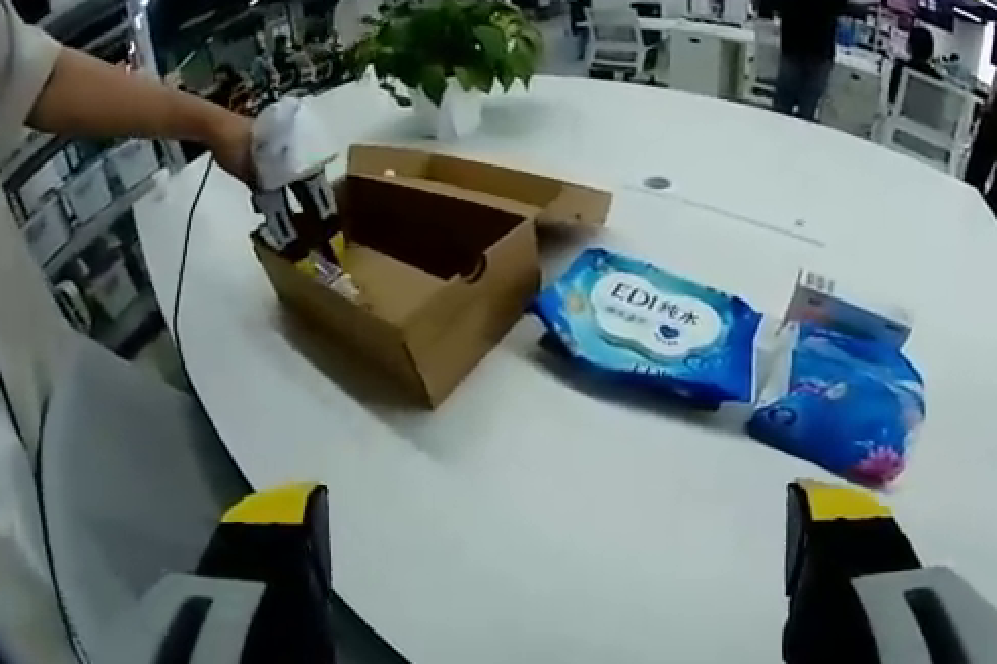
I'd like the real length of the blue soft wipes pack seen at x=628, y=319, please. about 17.5 cm
